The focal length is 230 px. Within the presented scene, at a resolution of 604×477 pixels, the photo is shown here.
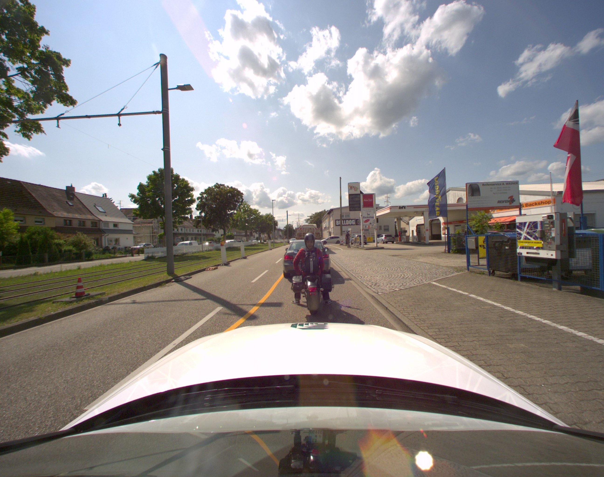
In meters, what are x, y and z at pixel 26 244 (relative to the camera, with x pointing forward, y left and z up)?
(18.96, 23.48, -0.63)

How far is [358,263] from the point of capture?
1221 cm

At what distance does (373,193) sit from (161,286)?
22.5m

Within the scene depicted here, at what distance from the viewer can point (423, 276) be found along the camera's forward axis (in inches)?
299

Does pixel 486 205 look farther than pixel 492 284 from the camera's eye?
Yes

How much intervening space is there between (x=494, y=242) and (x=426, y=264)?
10.7 ft

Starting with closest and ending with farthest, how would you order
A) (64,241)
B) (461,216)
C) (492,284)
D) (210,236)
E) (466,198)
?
1. (492,284)
2. (466,198)
3. (64,241)
4. (461,216)
5. (210,236)

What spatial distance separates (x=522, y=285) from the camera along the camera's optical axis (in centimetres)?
575

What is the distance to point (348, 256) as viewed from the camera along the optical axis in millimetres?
16564

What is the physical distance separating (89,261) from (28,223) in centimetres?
1237

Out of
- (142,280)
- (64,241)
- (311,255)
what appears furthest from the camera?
(64,241)

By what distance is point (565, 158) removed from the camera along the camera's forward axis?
27.9 feet

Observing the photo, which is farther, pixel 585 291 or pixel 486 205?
pixel 486 205

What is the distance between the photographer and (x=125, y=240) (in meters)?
41.3

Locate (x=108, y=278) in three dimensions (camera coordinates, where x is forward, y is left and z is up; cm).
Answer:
(1057, 926, -190)

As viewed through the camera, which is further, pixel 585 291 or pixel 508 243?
pixel 508 243

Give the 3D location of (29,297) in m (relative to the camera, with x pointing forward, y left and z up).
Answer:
(7.34, 9.00, -1.92)

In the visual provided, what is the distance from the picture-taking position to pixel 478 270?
8.48 m

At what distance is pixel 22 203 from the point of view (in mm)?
27981

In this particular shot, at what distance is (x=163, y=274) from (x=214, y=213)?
96.4 ft

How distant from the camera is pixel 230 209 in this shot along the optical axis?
40590mm

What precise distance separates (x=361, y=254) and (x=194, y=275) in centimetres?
1170

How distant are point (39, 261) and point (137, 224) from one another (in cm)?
2795
